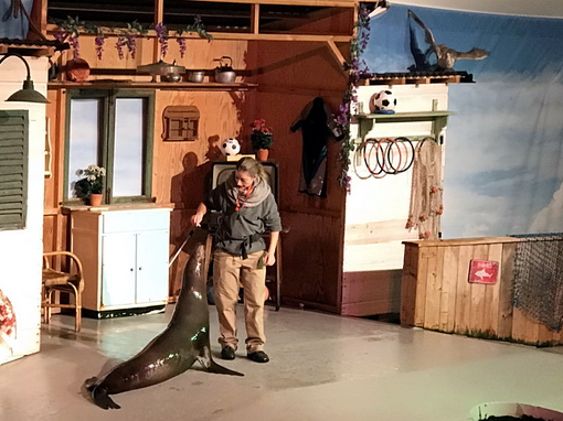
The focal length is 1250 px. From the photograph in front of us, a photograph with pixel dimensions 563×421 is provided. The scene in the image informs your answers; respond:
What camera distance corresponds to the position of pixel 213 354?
9995 mm

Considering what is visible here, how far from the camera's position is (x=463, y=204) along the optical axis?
1291cm

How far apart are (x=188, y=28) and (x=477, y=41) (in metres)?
3.32

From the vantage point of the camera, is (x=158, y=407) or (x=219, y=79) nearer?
(x=158, y=407)

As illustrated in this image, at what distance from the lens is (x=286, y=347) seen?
10307mm

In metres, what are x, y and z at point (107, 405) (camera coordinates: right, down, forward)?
(-1.19, 1.34, 8.49)

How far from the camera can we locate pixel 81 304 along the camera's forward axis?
10854mm

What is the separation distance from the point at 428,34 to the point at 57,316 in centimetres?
444

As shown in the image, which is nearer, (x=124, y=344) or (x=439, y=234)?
(x=124, y=344)

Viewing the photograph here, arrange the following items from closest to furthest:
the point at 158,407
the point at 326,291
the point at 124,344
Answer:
the point at 158,407, the point at 124,344, the point at 326,291

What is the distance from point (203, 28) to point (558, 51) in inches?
174

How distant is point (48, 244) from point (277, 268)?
2251 millimetres

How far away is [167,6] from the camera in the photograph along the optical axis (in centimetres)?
1116

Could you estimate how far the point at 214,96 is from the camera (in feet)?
40.1

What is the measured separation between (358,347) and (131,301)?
2.12 m

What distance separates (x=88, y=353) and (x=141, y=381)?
1.07 m

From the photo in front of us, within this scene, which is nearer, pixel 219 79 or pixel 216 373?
pixel 216 373

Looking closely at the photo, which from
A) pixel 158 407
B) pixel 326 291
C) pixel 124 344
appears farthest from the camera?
pixel 326 291

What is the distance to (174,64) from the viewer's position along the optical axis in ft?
36.7

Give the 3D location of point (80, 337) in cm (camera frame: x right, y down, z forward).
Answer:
(-168, 106, 1031)

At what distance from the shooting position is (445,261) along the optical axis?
11.3 meters

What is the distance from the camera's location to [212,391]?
886cm

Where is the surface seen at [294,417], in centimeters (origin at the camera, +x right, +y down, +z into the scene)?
(9, 138, 833)
